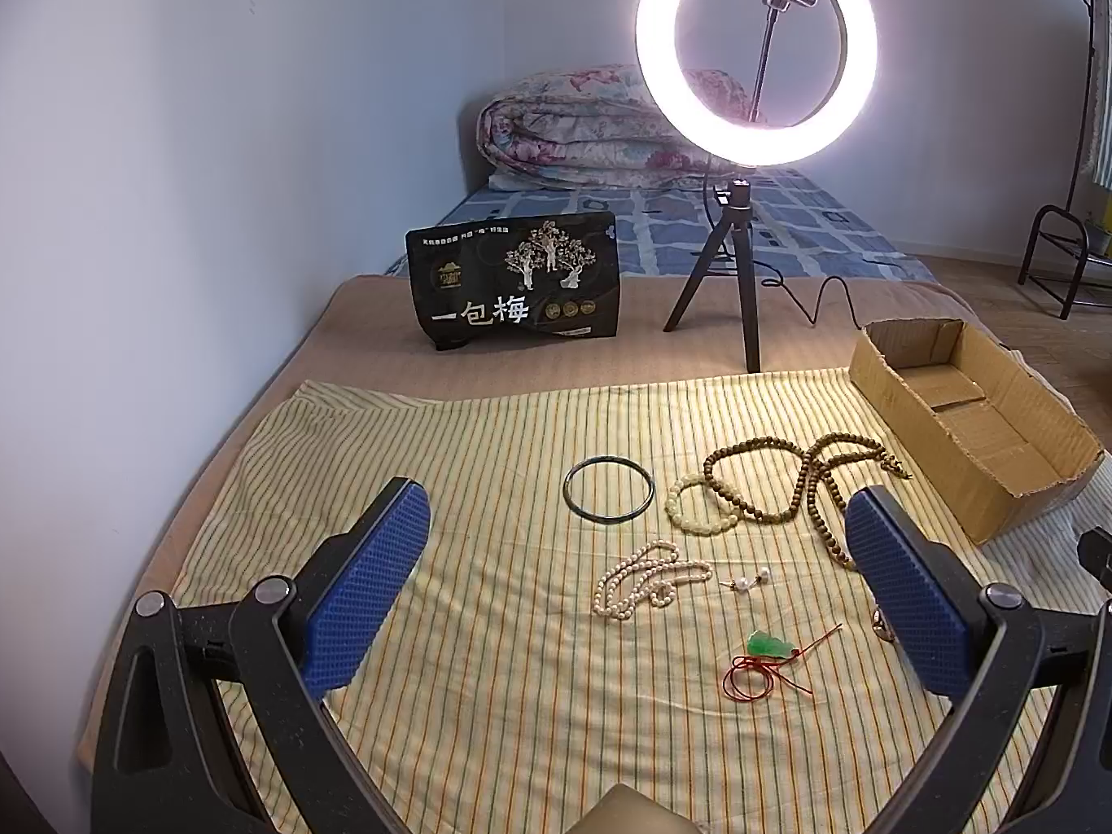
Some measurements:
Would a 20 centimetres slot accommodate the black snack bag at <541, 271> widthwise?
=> yes
